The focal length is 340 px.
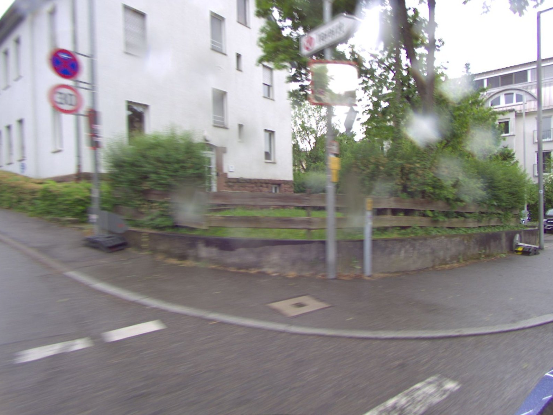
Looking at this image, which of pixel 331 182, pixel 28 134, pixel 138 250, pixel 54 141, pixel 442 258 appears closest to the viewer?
pixel 331 182

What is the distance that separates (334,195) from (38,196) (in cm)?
865

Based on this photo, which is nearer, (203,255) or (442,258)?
(203,255)

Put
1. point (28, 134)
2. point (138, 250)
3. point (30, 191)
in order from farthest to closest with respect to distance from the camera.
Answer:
point (28, 134) → point (30, 191) → point (138, 250)

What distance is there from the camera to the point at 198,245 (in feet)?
20.2

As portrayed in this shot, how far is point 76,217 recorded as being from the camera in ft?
29.6

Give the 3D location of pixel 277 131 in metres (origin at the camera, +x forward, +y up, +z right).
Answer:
(18.32, 3.89, 0.04)

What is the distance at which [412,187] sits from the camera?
7.70 metres

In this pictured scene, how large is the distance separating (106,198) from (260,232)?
3864 mm

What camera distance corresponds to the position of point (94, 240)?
680 centimetres

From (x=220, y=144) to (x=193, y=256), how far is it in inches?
383

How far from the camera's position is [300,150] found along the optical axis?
39.5 meters

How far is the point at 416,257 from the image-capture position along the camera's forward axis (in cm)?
704

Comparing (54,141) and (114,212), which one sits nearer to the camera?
(114,212)

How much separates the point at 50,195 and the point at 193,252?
603cm

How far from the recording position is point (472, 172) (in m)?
9.13

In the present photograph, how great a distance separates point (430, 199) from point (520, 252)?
15.0 feet

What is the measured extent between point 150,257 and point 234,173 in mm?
9926

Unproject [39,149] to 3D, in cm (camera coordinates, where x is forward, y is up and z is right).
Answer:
(1338, 218, -914)

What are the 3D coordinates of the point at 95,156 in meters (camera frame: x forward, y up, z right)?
(6.69, 0.94, -3.50)

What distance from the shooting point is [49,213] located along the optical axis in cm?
990

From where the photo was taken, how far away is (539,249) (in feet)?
36.9

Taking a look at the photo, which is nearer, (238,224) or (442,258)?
(238,224)
